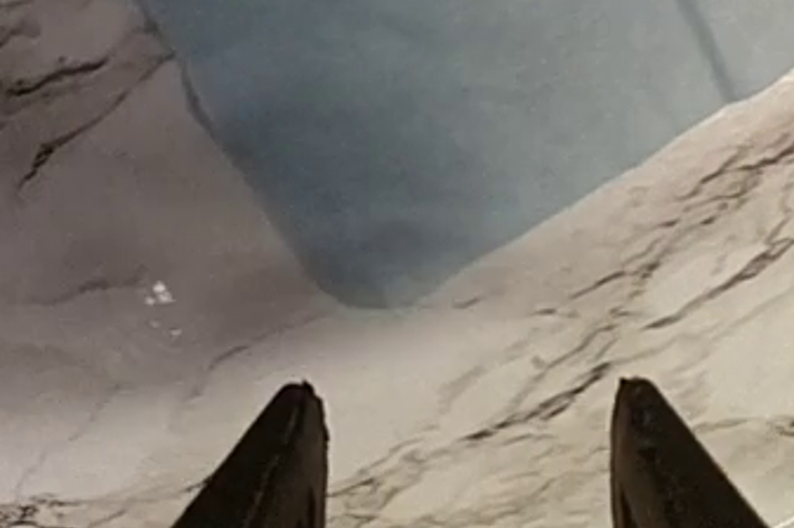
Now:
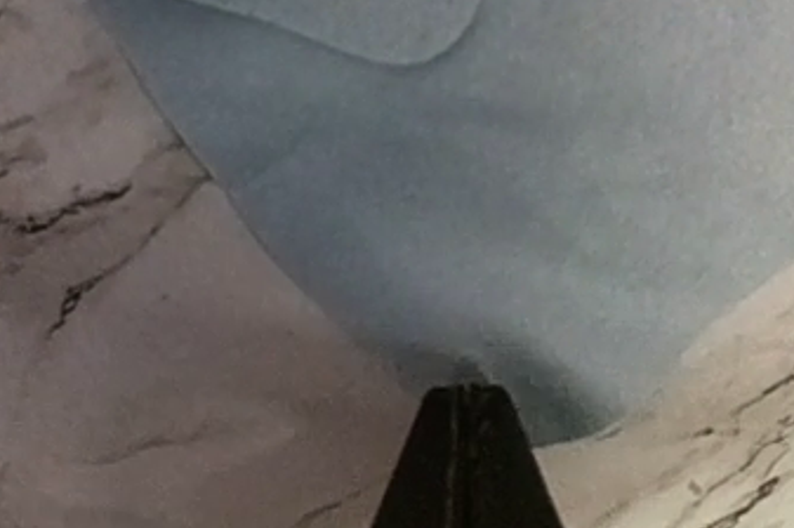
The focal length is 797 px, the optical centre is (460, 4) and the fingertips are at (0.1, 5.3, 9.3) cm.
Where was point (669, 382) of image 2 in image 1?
[516, 262]
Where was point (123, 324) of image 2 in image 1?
[85, 177]
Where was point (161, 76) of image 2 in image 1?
out of view
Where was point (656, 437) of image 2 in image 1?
[505, 310]
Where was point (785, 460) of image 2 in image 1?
[615, 348]
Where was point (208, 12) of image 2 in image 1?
out of view
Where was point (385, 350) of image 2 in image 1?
[290, 211]
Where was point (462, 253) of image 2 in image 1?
[359, 132]
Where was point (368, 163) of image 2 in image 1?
[295, 56]
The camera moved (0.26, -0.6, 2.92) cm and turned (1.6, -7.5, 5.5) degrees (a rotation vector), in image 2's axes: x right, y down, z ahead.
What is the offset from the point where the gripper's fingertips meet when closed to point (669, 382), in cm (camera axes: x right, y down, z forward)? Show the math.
In image 1: (516, 262)
Lens distortion: too large to triangulate
Depth by eye ≈ 9.9 cm
Right of the camera ≈ 2.9 cm
Down from the camera ≈ 5.2 cm
From the fingertips = (right, down, depth) - fingertips = (2.9, 5.2, 9.9) - (0.1, 5.3, 9.3) = (2.8, -0.1, 0.6) cm
Would the fingertips close on that exact spot? maybe
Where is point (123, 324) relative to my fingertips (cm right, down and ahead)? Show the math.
In image 1: (85, 177)
Lens distortion: too large to triangulate
Depth by eye ≈ 9.1 cm
Right of the camera ≈ -4.3 cm
Down from the camera ≈ 4.1 cm
From the fingertips = (right, down, depth) - fingertips = (-4.3, 4.1, 9.1) - (0.1, 5.3, 9.3) = (-4.4, -1.2, -0.2) cm
Would the fingertips close on that exact spot? maybe
